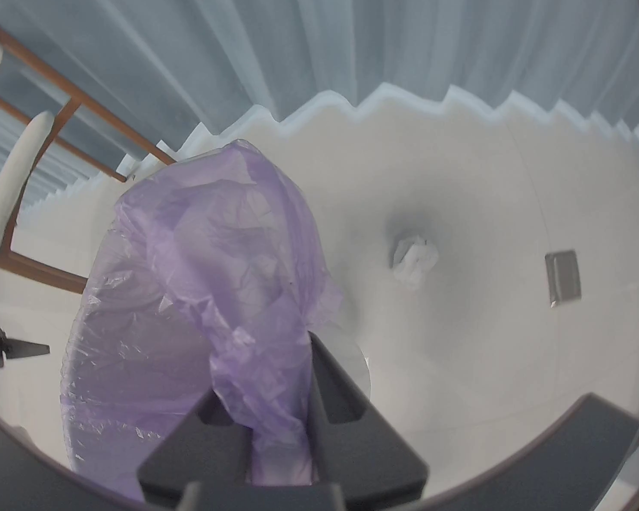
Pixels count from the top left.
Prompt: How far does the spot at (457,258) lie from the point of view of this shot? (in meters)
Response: approximately 0.430 m

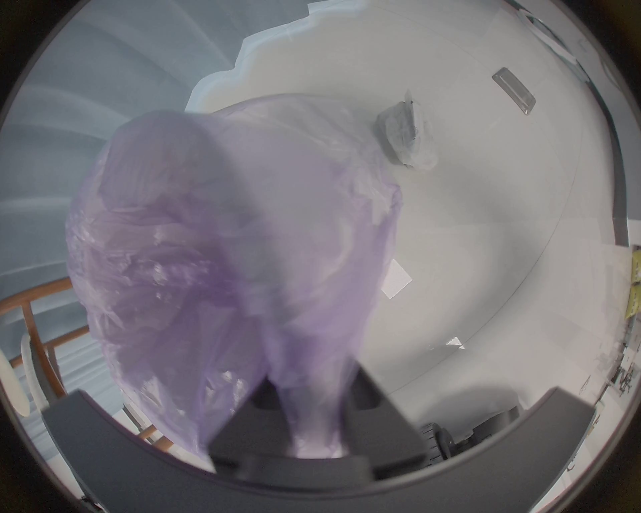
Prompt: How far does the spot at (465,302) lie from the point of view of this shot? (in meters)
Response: approximately 0.231 m

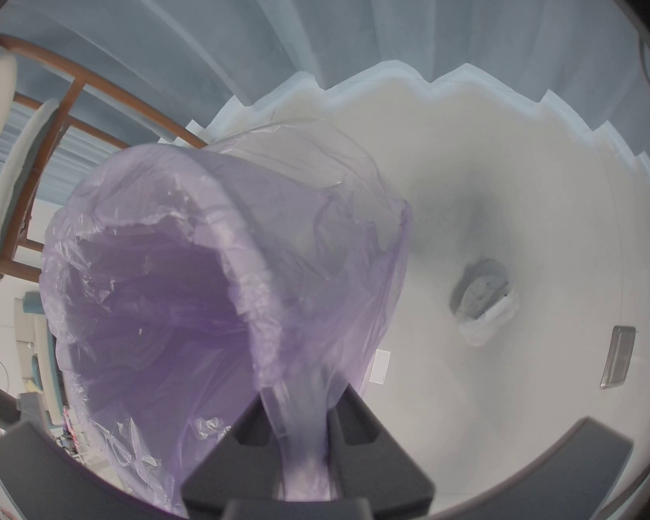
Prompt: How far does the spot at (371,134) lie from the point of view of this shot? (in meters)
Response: approximately 0.334 m

